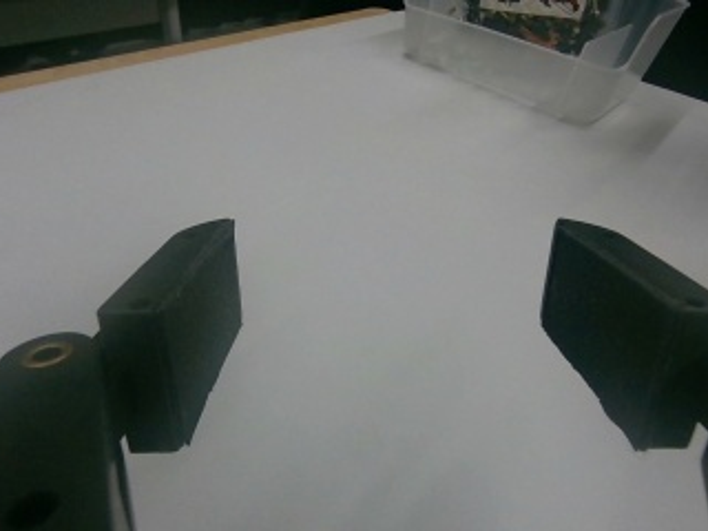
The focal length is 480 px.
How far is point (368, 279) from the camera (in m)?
0.247
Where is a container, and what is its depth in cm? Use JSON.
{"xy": [569, 85], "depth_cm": 41.1}
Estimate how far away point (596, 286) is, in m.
0.088
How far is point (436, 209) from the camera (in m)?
0.304
